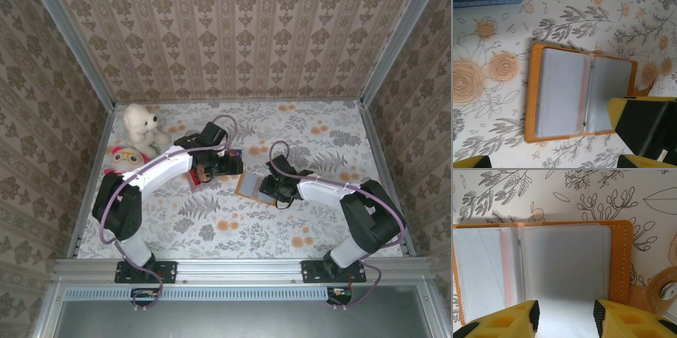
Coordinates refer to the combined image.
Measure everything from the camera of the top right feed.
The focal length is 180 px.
Operator: How far apart sideways are the gripper tips and the holder at <531, 91>, and in what direction?
Robot: left 2 cm
Operator: Given the gripper's current pointing direction, how far ahead of the fingertips is the holder at <531, 91>?
Robot: 11 cm
